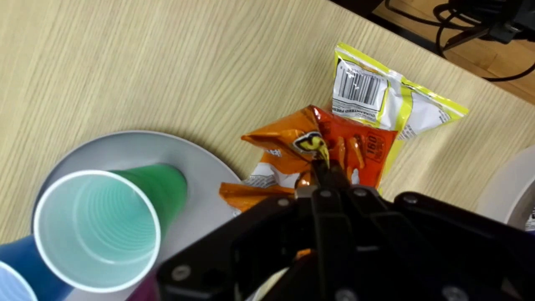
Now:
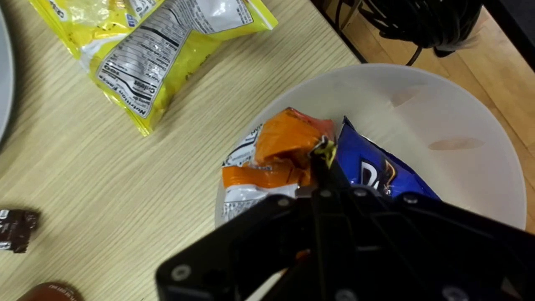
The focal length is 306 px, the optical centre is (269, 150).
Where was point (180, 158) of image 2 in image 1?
hidden
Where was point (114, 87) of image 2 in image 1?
hidden
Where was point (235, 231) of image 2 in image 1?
on the gripper
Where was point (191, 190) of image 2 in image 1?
hidden
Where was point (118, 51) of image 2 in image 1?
hidden
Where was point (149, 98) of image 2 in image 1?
hidden
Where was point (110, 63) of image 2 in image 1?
hidden
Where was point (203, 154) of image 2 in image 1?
hidden
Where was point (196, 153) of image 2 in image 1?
hidden
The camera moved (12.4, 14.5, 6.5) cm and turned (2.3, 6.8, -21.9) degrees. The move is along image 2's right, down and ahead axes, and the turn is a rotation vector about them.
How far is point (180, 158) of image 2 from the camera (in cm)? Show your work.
In image 1: hidden, so can't triangulate
Estimated depth ≈ 28.3 cm
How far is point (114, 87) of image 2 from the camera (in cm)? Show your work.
In image 1: hidden, so can't triangulate
Estimated depth ≈ 23.5 cm
